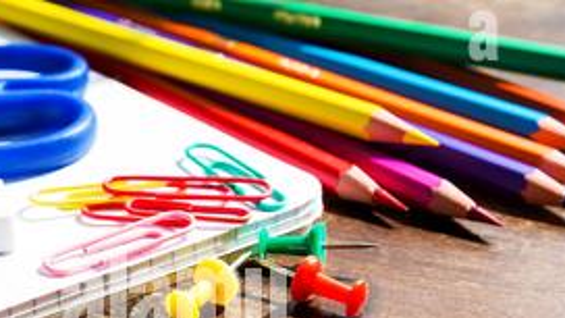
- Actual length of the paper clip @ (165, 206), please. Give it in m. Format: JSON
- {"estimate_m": 0.031}
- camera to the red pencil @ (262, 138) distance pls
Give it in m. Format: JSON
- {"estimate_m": 0.409}
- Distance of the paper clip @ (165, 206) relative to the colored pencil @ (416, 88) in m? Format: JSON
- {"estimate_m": 0.077}
